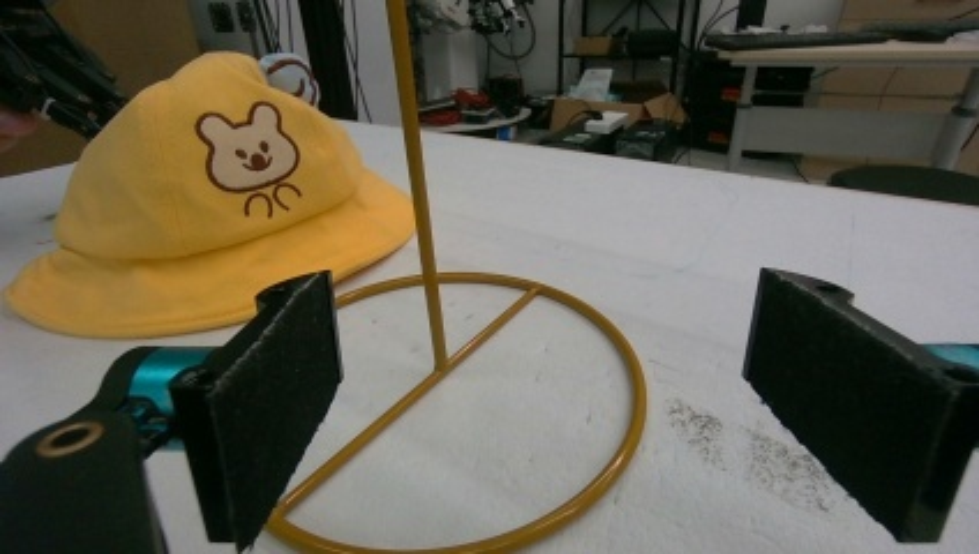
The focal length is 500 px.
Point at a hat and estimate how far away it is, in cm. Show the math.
Location: (225, 199)
Endpoints: (103, 336), (323, 116)
Apparent size = √((323 − 103)² + (336 − 116)²) = 311 px
Physical size ≈ 15.9 cm
Depth = focal length × physical size ÷ apparent size = 500 × 15.9 ÷ 311 = 25.6 cm
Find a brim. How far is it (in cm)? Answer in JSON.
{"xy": [79, 294], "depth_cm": 25.7}
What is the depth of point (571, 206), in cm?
35.8
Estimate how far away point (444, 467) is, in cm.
16.2
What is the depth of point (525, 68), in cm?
293.3
